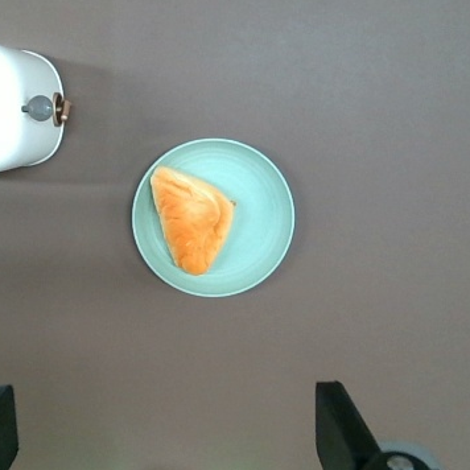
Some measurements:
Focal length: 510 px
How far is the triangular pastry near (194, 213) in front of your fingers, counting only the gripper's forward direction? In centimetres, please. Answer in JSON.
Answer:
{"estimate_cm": 44.6}
